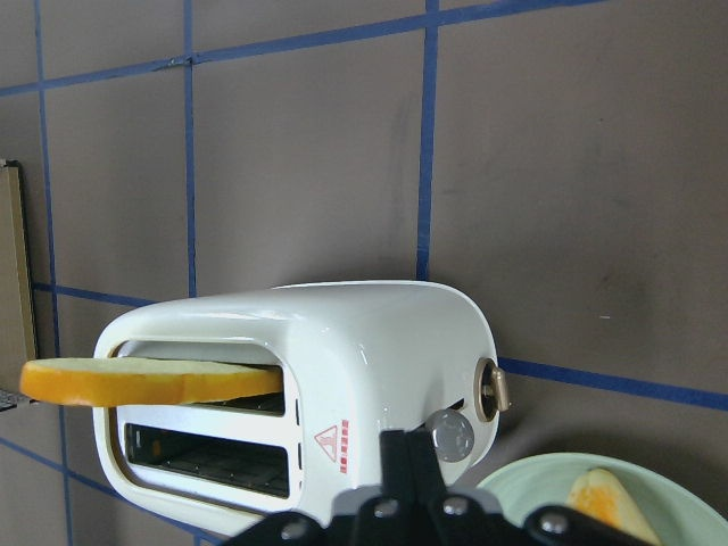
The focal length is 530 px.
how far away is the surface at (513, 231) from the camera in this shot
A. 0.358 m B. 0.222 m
A
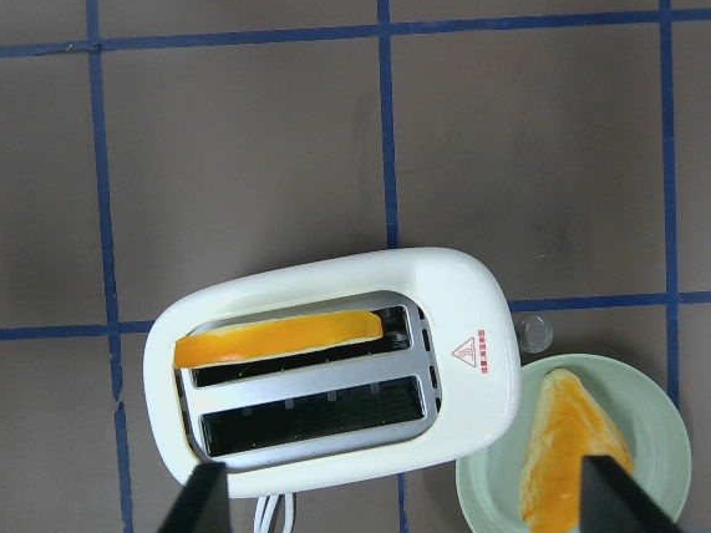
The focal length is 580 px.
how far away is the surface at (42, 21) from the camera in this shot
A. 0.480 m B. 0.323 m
A
